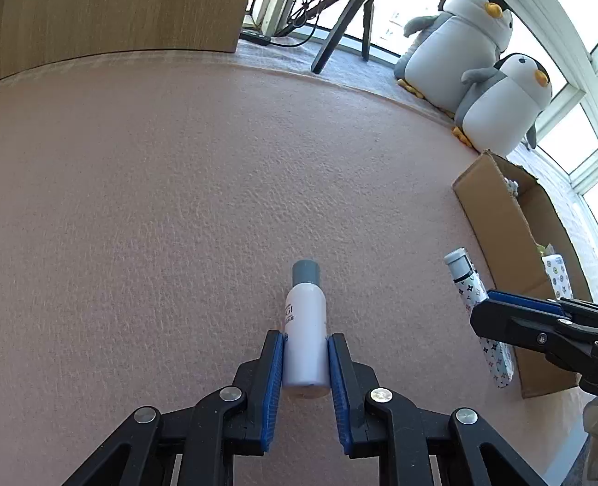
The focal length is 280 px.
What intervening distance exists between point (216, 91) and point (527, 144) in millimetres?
995

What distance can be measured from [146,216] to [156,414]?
0.128 metres

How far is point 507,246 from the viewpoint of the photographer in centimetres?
22.1

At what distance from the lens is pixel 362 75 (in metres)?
0.401

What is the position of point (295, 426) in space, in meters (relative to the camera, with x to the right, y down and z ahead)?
(-0.002, 0.094, 0.124)

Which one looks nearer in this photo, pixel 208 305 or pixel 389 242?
pixel 208 305

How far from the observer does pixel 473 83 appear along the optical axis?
360 millimetres

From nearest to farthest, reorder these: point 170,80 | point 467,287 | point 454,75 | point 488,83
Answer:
point 467,287 → point 170,80 → point 488,83 → point 454,75

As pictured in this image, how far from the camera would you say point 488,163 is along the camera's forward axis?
0.787ft

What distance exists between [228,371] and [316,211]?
0.123 meters

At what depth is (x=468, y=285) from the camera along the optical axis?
0.408 feet

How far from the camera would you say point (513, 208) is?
21.3 centimetres

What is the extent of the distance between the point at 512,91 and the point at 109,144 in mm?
511

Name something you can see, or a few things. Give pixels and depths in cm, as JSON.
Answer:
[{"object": "pink mat", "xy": [120, 227], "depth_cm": 14.9}, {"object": "white bottle", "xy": [305, 336], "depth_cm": 11.4}]

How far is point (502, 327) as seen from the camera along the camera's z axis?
0.106m

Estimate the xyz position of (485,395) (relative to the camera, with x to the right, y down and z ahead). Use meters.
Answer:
(0.150, 0.119, 0.167)

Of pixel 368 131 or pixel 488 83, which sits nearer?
pixel 368 131

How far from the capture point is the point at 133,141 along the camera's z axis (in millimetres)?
185
